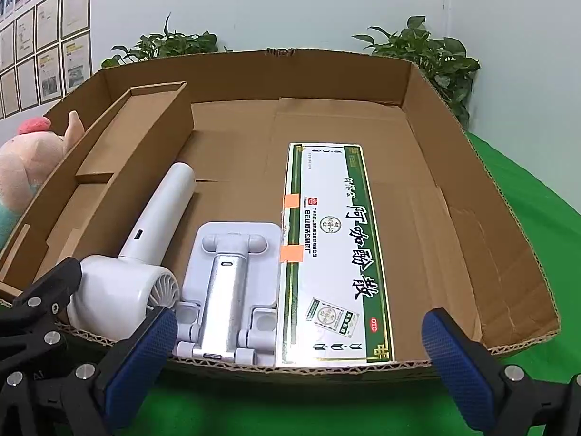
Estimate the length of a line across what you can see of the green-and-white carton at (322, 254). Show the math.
Actual size ≈ 5.9 cm
Edges: (281, 254), (381, 255)
Apparent size = √((381 − 281)² + (255 − 254)²) = 100 px
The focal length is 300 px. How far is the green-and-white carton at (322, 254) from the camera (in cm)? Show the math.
Depth = focal length × actual size ÷ apparent size = 300 × 5.9 ÷ 100 = 17.7 cm
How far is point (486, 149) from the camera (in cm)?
61.9
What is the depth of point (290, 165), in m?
0.220
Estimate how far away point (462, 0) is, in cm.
68.4
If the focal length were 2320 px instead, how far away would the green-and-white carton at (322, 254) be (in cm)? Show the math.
Depth = focal length × actual size ÷ apparent size = 2320 × 5.9 ÷ 100 = 136.9 cm
